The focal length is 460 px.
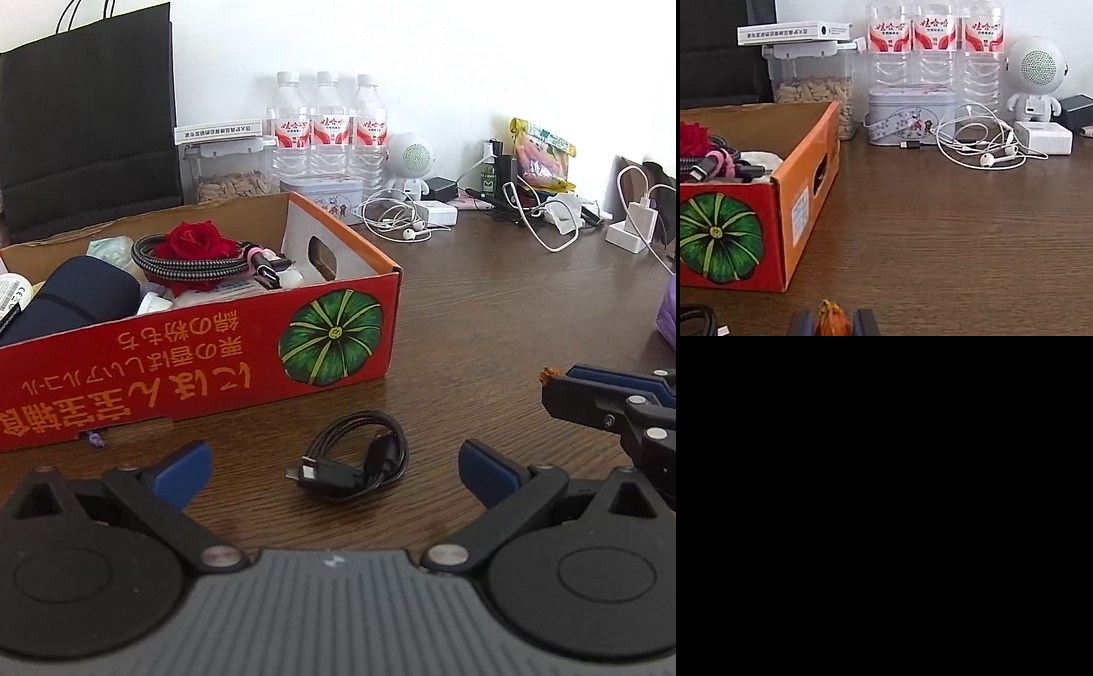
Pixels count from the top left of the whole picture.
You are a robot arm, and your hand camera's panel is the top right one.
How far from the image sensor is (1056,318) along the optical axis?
0.240m

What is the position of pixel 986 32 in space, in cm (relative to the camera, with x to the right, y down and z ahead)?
(13.6, -18.2, 59.4)

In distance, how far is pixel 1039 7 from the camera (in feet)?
2.048

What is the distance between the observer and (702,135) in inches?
13.28

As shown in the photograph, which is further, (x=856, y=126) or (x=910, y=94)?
(x=856, y=126)

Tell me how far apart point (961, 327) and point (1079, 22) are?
21.75 inches

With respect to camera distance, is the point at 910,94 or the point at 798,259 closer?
the point at 798,259

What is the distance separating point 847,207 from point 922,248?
9.2 centimetres

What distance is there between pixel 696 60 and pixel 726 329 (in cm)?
44.1

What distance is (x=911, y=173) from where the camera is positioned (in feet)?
1.521

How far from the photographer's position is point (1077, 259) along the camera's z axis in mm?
300

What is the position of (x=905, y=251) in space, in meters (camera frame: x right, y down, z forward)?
(0.013, 0.057, 0.314)

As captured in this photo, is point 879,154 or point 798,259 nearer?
point 798,259

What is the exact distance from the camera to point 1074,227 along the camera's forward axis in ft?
1.136

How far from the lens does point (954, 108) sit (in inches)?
21.90

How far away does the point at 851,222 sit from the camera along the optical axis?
358mm

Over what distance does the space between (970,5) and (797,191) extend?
43.2cm
